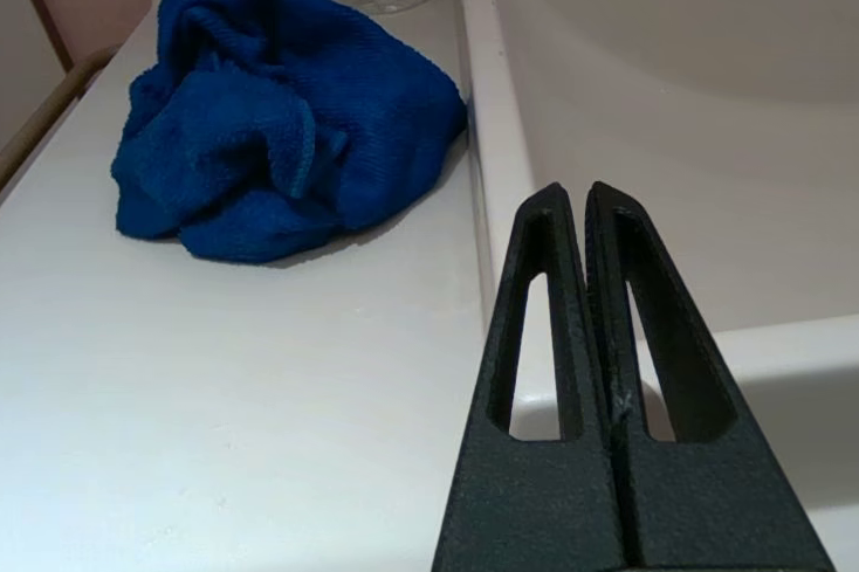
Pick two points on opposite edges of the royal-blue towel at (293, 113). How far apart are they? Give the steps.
Physical size ≈ 11.9 cm
Opposite edges: (239, 262), (335, 1)
Apparent size = √((335 − 239)² + (262 − 1)²) = 278 px
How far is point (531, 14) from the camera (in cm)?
45.5
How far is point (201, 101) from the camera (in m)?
0.297
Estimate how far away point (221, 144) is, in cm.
28.6
